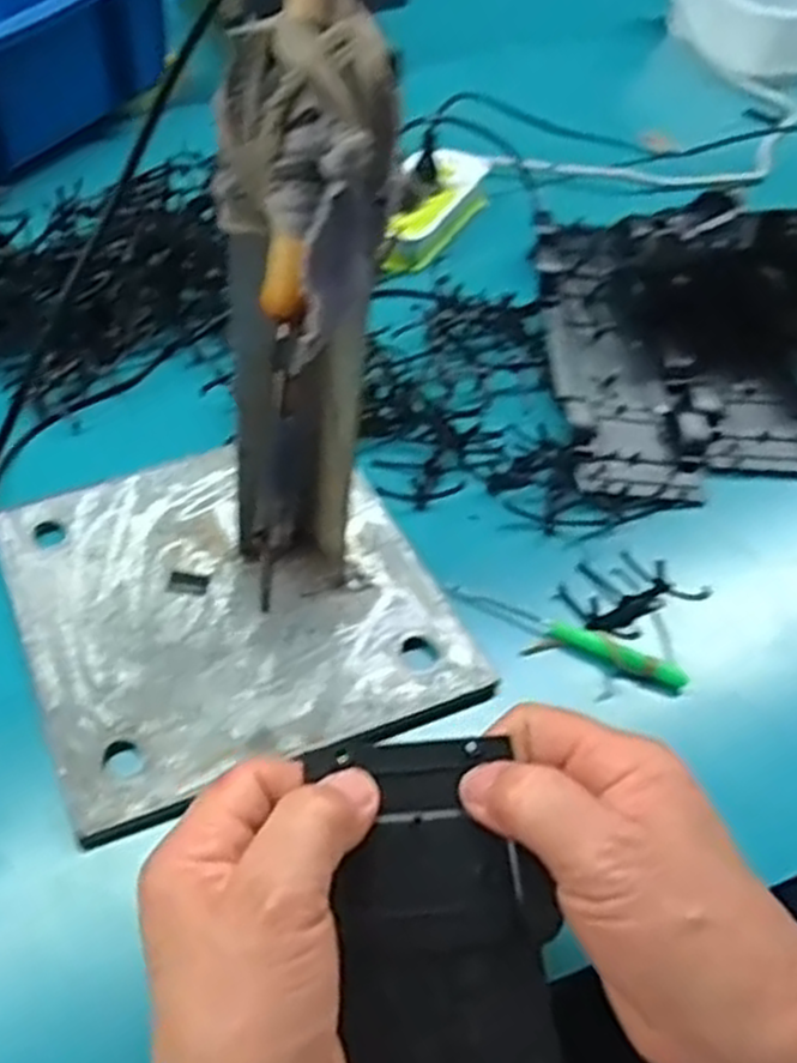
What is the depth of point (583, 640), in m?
0.438
